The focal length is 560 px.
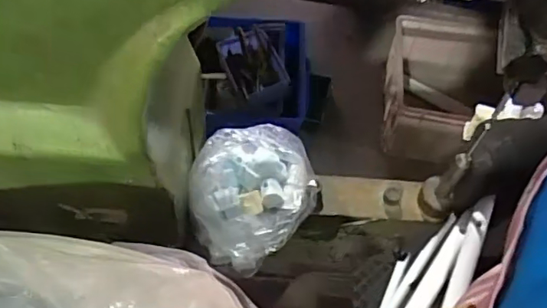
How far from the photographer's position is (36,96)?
377 millimetres

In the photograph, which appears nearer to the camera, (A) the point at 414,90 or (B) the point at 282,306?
(B) the point at 282,306

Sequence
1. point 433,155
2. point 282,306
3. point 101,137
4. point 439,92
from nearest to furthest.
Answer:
point 101,137, point 282,306, point 433,155, point 439,92

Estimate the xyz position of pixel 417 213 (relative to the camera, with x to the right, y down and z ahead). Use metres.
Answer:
(0.147, 0.061, 0.571)

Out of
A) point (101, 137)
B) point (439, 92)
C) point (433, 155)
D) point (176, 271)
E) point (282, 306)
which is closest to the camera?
point (176, 271)

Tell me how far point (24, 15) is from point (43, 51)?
2.8cm

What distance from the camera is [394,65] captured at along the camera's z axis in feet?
6.139

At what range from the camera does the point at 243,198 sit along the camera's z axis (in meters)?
0.549

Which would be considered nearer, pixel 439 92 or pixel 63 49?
pixel 63 49

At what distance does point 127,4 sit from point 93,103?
101 millimetres

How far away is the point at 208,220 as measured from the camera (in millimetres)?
528

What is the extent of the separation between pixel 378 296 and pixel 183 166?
0.930 metres

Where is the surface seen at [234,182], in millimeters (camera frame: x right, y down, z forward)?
(-41, 30, 575)

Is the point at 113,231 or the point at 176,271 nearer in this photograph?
the point at 176,271

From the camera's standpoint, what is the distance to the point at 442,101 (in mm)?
2011

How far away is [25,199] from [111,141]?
127mm

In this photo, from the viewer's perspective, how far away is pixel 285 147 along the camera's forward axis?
55.0cm

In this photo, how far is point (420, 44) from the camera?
1.889 metres

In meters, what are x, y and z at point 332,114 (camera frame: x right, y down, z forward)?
(0.208, -0.138, 1.957)

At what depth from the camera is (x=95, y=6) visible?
30.3 cm

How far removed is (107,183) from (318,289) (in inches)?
39.16

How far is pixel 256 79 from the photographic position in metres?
1.540

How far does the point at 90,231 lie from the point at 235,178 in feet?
0.498
